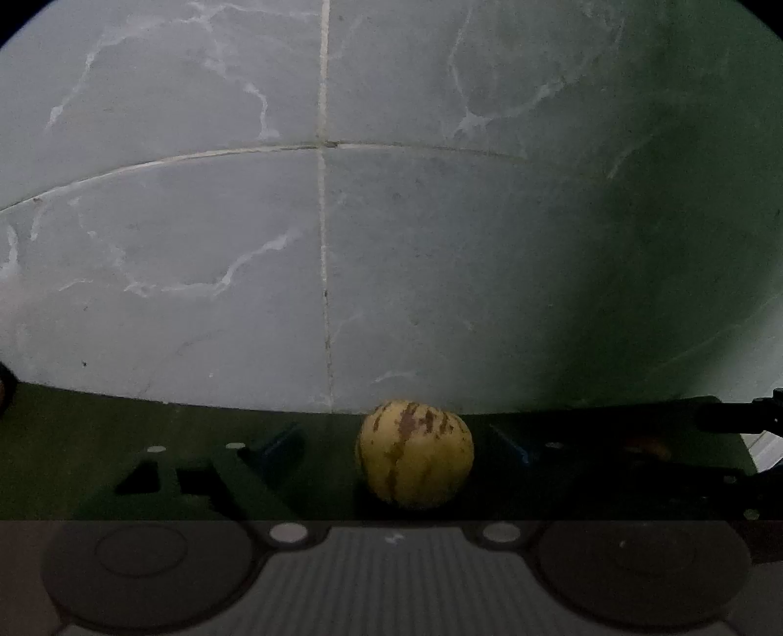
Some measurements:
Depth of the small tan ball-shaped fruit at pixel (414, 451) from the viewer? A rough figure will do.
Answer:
around 5 in
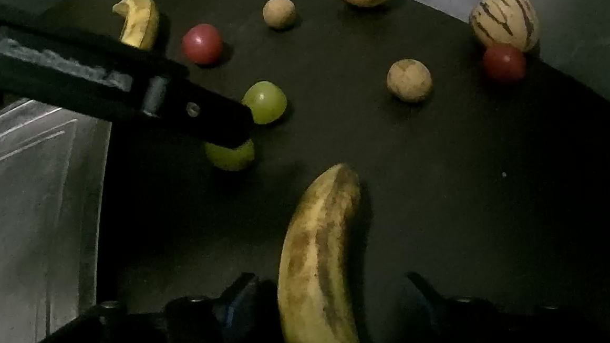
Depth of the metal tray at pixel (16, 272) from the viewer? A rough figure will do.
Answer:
around 7 in
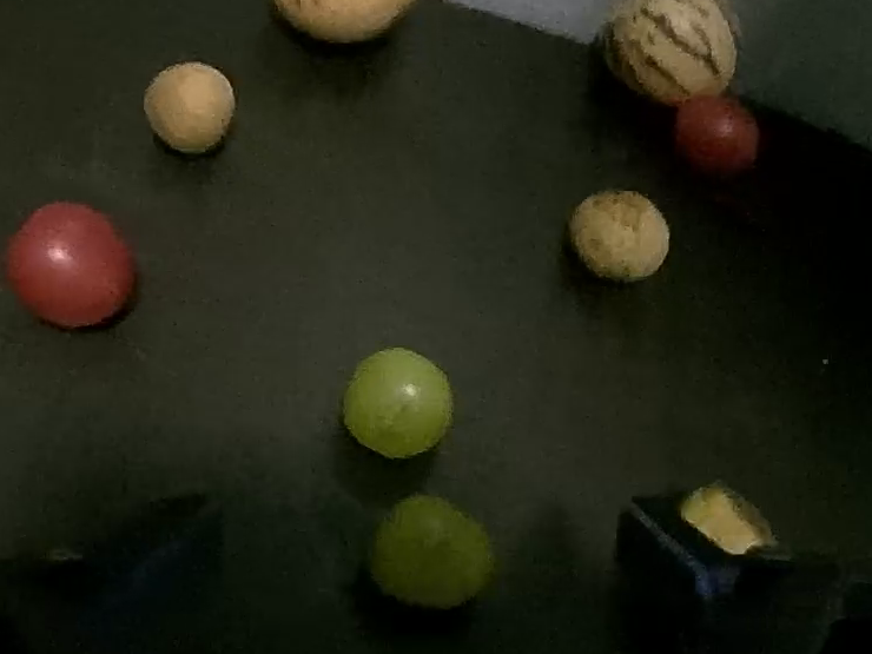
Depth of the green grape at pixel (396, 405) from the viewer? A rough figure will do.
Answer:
around 8 in
